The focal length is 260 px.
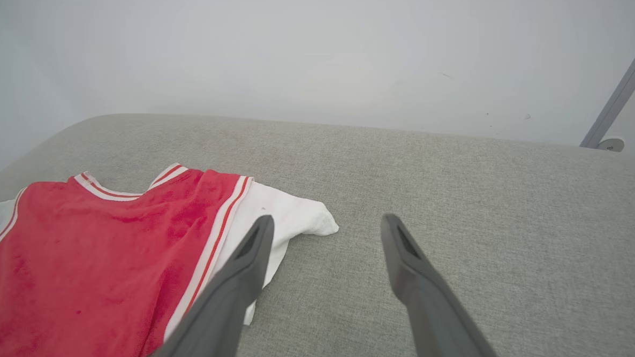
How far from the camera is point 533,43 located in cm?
38.8

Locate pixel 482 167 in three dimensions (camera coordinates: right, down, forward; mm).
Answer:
(183, -13, 290)

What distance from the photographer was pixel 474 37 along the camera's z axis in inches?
16.10

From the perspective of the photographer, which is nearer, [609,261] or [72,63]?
[609,261]

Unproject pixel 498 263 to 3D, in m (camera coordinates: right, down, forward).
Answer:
(0.142, 0.066, 0.197)

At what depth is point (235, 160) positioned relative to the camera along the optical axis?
1.106 ft

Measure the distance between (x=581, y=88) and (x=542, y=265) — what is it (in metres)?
0.382

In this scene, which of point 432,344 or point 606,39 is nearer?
point 432,344

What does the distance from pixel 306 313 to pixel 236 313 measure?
0.433 feet

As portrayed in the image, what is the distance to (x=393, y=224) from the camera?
0.095 metres

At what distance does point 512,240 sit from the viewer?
0.212m

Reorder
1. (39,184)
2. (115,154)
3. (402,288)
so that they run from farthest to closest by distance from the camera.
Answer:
(115,154)
(39,184)
(402,288)

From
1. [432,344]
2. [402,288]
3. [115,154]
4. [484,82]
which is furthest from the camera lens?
[484,82]

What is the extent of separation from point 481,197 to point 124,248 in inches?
13.58

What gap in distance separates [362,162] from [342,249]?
4.90 inches

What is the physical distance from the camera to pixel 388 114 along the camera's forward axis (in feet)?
1.749

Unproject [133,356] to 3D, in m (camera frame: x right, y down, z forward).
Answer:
(-0.125, 0.120, 0.167)

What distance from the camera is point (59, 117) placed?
87.6 cm

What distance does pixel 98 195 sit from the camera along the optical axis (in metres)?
0.310

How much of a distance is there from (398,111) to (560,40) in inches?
10.00

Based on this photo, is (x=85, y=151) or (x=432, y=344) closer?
(x=432, y=344)

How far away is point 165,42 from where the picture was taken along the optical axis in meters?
0.580

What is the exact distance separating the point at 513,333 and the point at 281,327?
0.515ft
